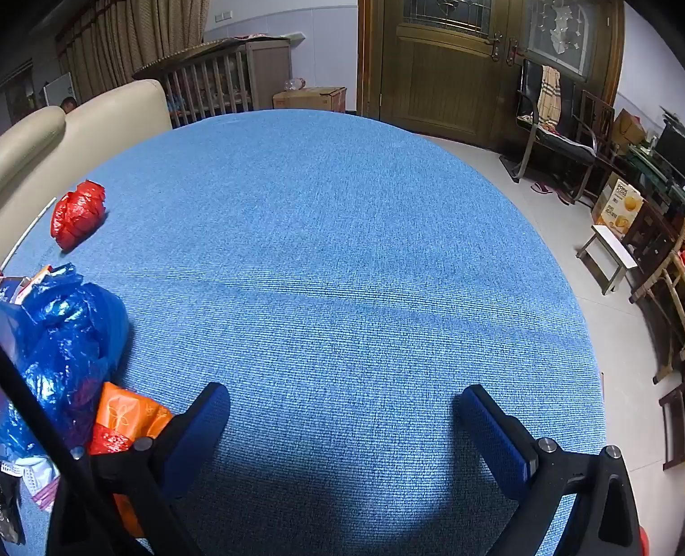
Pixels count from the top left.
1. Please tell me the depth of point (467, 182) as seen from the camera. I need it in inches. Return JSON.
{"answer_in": 9.5}
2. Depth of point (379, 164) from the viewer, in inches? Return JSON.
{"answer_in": 10.1}
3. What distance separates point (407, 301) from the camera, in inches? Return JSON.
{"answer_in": 5.6}
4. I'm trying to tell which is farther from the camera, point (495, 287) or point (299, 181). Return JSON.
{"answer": "point (299, 181)"}
